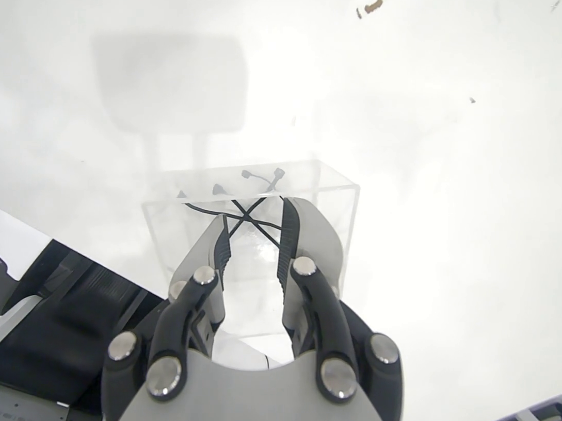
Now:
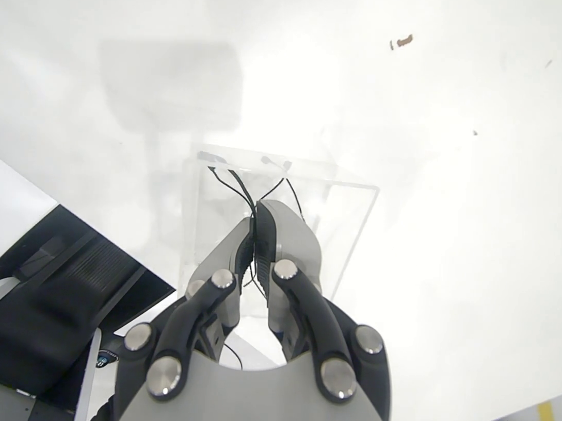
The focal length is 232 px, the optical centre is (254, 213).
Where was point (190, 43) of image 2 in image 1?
[133, 44]
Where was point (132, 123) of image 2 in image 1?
[91, 139]
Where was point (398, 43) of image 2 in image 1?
[366, 9]
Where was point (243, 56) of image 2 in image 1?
[194, 50]
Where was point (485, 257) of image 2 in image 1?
[502, 237]
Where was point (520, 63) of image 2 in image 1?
[517, 11]
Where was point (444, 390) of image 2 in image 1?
[472, 379]
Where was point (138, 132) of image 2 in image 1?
[98, 146]
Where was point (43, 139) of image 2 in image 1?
[7, 166]
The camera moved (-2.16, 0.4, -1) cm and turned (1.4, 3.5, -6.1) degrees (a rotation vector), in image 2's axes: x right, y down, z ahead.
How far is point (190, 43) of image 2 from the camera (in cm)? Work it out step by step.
Match in image 1: (133, 44)
Lens distortion: small
Without the rotation = (133, 44) rotated by (-1.4, -3.5, 6.1) degrees = (136, 35)
Disparity in x = 136 - 190 = -54 px
Pixels from centre = 136 - 254 = -118 px
Depth = (focal length * move right - pixels from centre * move ahead) / disparity = (232 * (-2.16) - (-118) * (-1)) / (-54) = (-501.12 - 118) / (-54) = -619.12 / (-54) = 11.5 cm
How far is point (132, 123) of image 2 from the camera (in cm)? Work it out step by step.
Match in image 1: (91, 139)
Lens distortion: small
Without the rotation = (91, 139) rotated by (-1.4, -3.5, 6.1) degrees = (79, 124)
Disparity in x = 79 - 132 = -53 px
Pixels from centre = 79 - 254 = -175 px
Depth = (focal length * move right - pixels from centre * move ahead) / disparity = (232 * (-2.16) - (-175) * (-1)) / (-53) = (-501.12 - 175) / (-53) = -676.12 / (-53) = 12.8 cm
